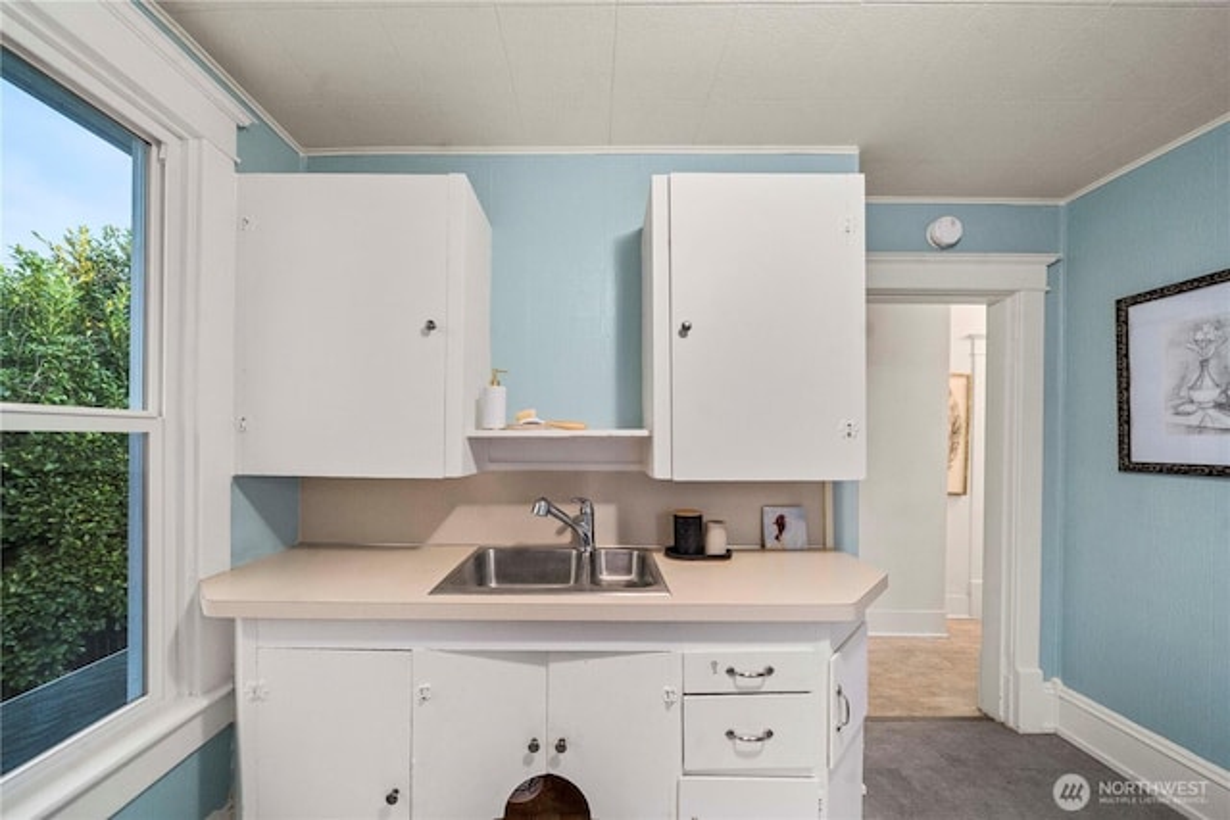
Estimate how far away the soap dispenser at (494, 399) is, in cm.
190.5
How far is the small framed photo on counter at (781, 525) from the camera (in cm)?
210.0
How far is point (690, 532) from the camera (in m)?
1.975
